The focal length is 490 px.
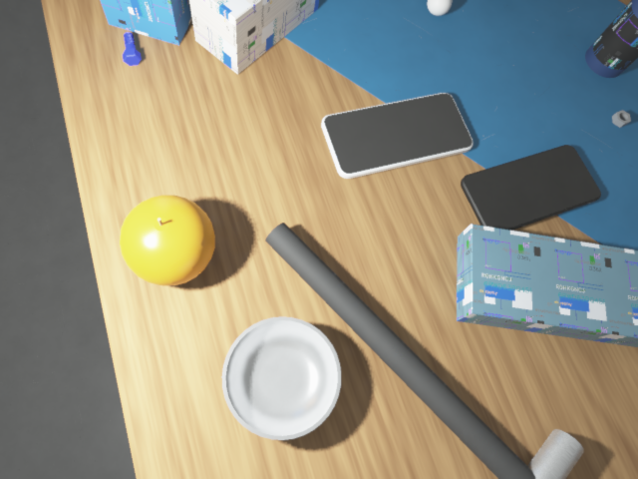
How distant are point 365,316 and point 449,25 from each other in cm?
38.1

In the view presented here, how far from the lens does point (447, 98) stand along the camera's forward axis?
21.22 inches

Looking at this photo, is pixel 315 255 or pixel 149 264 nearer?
pixel 149 264

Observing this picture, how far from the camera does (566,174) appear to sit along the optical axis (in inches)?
20.60

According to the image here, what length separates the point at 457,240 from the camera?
1.607ft

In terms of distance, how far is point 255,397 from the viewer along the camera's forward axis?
41.0cm

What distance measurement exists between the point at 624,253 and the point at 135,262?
0.445m

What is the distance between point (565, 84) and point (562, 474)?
1.397ft

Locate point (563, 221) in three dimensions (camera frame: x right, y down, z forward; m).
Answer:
(0.257, -0.019, 0.514)

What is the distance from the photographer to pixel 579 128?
558mm

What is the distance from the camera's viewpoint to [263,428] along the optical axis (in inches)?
15.28

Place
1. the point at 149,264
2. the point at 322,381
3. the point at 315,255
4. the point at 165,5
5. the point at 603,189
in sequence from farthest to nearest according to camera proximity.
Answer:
the point at 603,189 → the point at 165,5 → the point at 315,255 → the point at 322,381 → the point at 149,264

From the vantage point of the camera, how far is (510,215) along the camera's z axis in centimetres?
49.7

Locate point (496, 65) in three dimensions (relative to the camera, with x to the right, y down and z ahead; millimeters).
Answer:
(209, -205, 576)

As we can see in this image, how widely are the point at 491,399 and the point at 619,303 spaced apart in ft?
0.484

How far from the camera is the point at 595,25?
2.033 feet

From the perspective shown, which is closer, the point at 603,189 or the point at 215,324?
the point at 215,324
